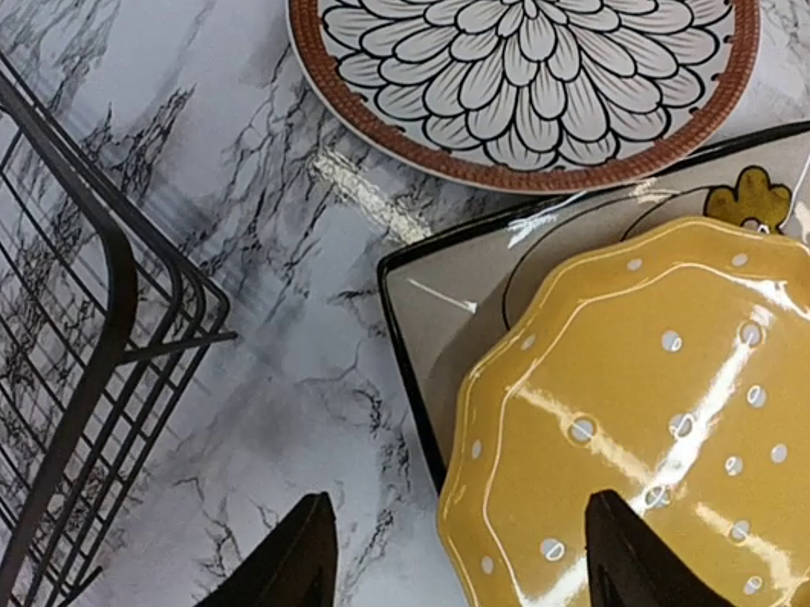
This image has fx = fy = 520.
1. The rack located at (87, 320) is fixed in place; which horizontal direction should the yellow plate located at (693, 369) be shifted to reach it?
Left.
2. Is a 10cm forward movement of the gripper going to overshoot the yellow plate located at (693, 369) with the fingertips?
Yes.
